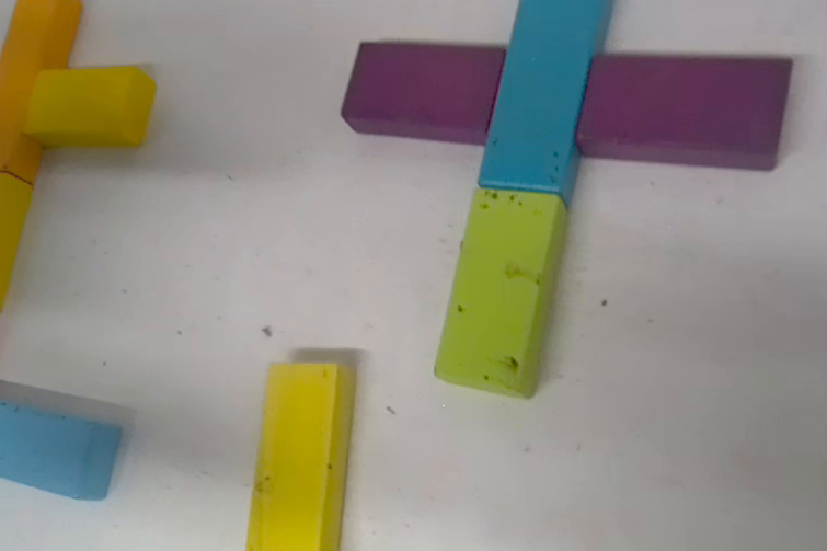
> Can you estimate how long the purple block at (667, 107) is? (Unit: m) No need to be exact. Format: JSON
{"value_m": 0.06}
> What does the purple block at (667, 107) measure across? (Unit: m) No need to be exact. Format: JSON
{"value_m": 0.03}
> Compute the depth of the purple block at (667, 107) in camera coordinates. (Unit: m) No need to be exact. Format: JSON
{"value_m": 0.23}
